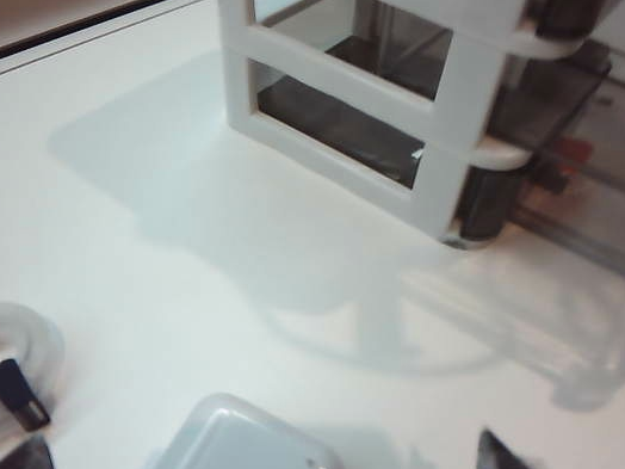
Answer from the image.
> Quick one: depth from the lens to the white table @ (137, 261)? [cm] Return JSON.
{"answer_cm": 24}
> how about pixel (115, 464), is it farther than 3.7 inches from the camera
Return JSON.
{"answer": true}
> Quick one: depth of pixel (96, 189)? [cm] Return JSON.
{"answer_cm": 27}
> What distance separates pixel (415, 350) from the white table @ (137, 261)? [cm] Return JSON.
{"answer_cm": 12}
